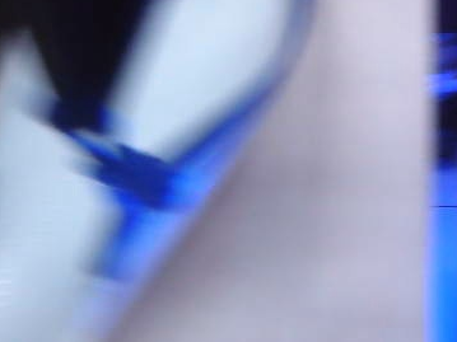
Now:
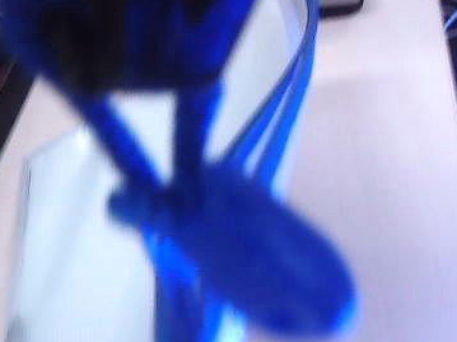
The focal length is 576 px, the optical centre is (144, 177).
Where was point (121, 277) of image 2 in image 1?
hidden
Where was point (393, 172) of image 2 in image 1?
[360, 52]
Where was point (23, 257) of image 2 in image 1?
[29, 137]
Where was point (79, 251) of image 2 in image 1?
hidden
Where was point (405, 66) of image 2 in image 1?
out of view
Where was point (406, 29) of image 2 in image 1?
out of view
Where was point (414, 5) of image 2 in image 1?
out of view
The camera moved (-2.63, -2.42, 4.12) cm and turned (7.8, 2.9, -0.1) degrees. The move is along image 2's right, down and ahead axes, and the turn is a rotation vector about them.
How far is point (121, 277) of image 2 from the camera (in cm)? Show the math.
Match in image 1: hidden, so can't triangulate
Estimated depth ≈ 33.5 cm
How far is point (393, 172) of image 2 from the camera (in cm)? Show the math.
Match in image 1: (360, 52)
Lens distortion: small
Corrected for the turn = (360, 52) rotated by (-7.8, -2.9, 0.1) degrees = (324, 134)
Disparity in x = 324 - 393 = -69 px
Pixels from centre = 324 - 144 = 180 px
Depth = (focal length * move right - pixels from centre * move ahead) / disparity = (576 * (-2.63) - 180 * 4.12) / (-69) = (-1514.88 - 741.6) / (-69) = -2256.48 / (-69) = 32.7 cm
